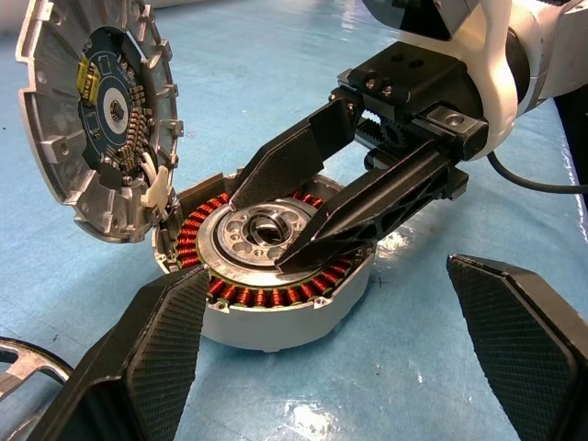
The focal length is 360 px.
In camera coordinates, the spot at pixel <163, 141> has a depth of 6.2 in.
The spot at pixel <523, 333> lies at a distance from the spot at pixel <163, 141> of about 5.8 in.
As for the spot at pixel <149, 183> and the spot at pixel <523, 333>, the farther away is the spot at pixel <149, 183>.
The vector from the spot at pixel <385, 309> to the spot at pixel <149, 183> has a length of 4.7 in.
The camera is separated from the spot at pixel <385, 309> by 6.6 in.
Seen from the camera, the spot at pixel <544, 48> lies at a depth of 6.2 in.
The scene depth at the spot at pixel <196, 171> is 9.6 in.
The range from the camera to the spot at pixel <305, 239> is 5.2 in.
